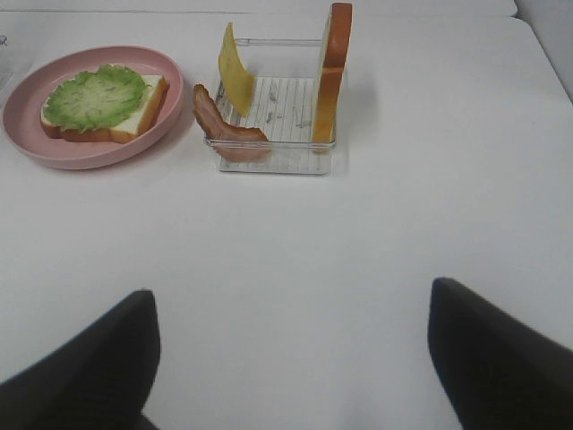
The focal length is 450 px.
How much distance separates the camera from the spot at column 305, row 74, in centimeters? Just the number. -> 58.4
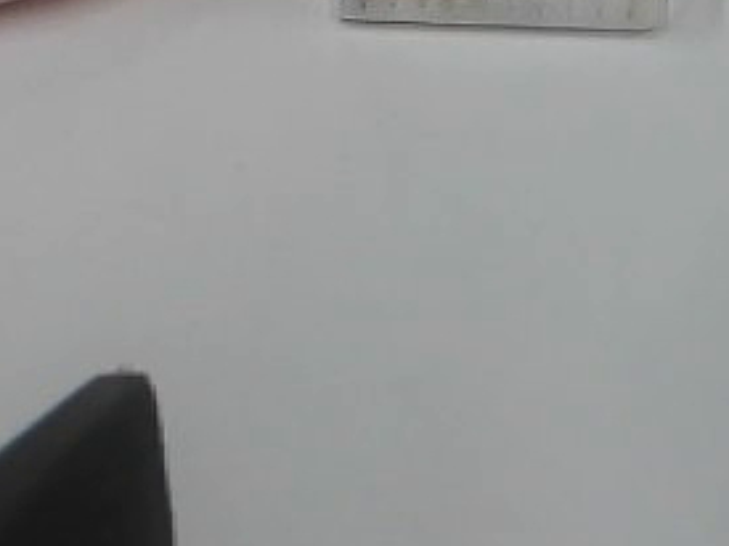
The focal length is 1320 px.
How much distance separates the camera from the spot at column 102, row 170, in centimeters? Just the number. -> 45.7
